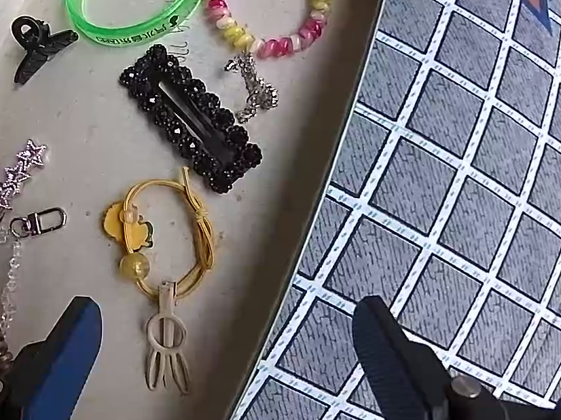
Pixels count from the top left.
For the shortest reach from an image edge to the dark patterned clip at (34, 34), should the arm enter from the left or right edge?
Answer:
left
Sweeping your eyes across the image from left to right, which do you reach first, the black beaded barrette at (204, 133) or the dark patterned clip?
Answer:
the dark patterned clip
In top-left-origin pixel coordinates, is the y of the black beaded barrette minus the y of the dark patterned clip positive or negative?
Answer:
positive
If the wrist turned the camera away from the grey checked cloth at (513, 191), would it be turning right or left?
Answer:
left
